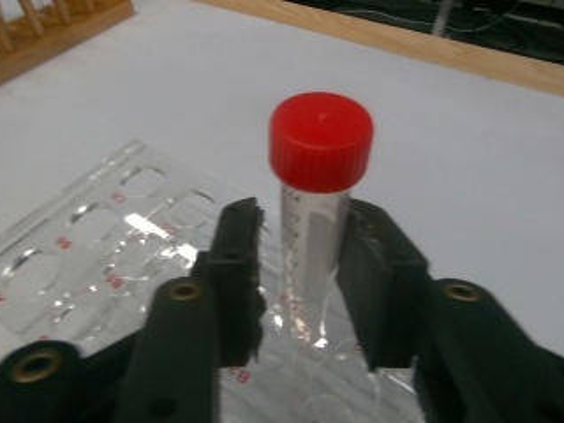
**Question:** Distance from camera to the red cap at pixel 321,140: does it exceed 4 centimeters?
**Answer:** yes

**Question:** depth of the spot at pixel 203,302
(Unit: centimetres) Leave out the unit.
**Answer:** 6.7

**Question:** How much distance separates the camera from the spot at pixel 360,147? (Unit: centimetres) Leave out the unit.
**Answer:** 6.1

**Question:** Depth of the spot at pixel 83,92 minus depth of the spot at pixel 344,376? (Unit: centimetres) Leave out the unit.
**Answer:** 14.1

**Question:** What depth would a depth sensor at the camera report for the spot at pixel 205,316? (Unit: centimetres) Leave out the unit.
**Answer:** 6.3

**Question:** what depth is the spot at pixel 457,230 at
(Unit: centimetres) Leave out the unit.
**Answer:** 21.9

